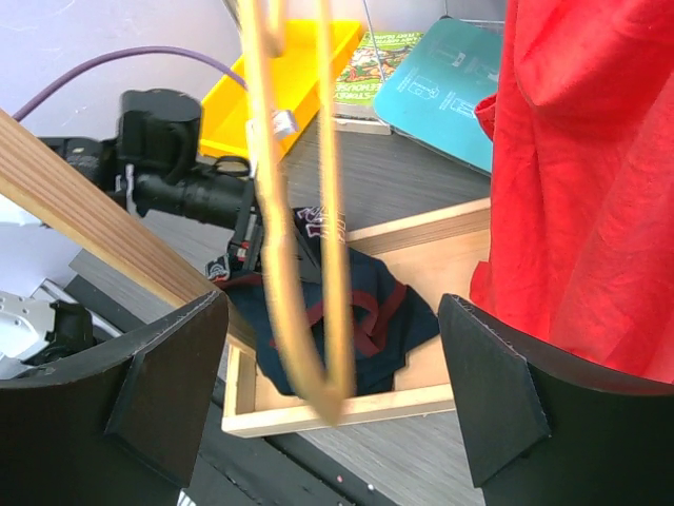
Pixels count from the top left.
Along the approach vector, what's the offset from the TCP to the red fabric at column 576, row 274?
It's 7.2 centimetres.
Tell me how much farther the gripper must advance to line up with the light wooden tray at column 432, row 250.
Approx. 28.1 centimetres.
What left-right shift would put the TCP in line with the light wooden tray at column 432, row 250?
12.9 centimetres to the right, approximately.
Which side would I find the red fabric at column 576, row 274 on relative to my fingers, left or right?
Confirmed: right.
